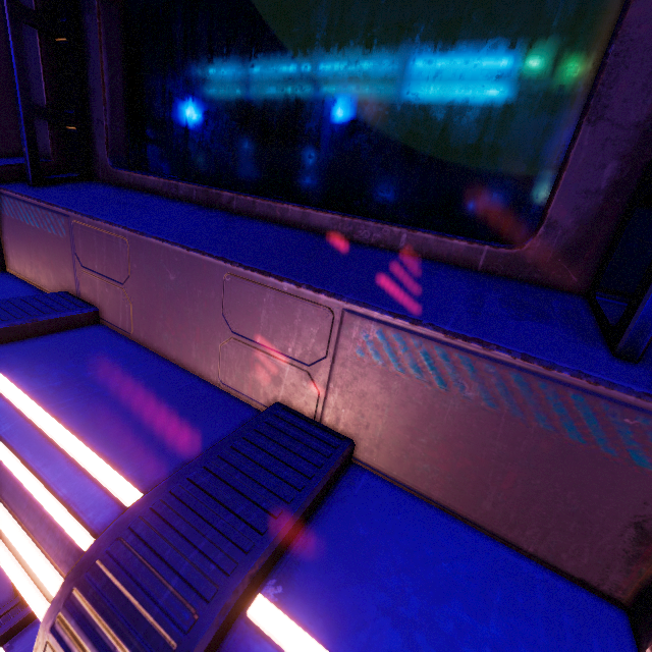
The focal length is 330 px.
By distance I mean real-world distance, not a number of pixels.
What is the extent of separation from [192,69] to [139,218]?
112 centimetres

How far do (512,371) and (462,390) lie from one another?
0.54 ft

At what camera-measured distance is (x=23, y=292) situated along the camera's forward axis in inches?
92.3

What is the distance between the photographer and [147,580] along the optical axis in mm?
791

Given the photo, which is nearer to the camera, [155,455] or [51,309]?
[155,455]

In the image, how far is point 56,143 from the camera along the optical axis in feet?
8.83

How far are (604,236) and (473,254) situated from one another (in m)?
0.45

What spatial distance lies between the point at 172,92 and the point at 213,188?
86cm

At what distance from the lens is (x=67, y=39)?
2.31 meters

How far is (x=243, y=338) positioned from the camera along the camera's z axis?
1.50 m

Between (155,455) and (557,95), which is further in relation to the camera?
(557,95)

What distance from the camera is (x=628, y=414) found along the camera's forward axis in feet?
2.83

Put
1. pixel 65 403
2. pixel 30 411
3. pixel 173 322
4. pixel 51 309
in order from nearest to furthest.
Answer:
pixel 30 411 < pixel 65 403 < pixel 173 322 < pixel 51 309

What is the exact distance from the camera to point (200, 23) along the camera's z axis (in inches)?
80.4

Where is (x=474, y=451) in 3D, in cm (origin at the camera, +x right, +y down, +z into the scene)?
(50, 42, 109)

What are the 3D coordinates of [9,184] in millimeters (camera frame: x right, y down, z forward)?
(-2382, -1063, 2455)

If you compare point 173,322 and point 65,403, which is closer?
point 65,403

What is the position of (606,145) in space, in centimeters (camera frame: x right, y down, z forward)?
(99, -63, 114)

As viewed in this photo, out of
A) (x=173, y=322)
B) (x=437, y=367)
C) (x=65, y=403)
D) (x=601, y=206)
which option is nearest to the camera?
(x=437, y=367)

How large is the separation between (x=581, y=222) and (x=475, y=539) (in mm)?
1214

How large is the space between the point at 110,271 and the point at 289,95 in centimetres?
146

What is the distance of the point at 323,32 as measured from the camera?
5.55 ft

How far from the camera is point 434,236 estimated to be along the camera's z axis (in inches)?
58.9
